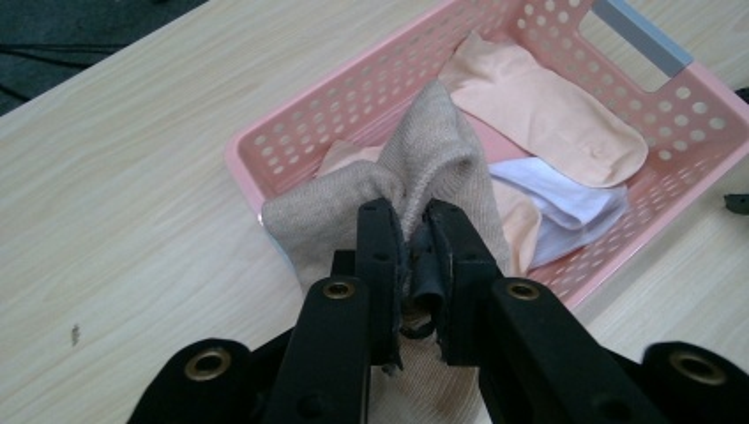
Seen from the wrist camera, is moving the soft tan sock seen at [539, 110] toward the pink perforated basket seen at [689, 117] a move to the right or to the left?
right

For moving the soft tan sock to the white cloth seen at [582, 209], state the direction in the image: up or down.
down

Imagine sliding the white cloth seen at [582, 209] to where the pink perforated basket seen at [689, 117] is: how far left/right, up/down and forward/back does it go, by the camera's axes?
right: 7.9 centimetres, up: 6.7 centimetres and back: 0.1 centimetres

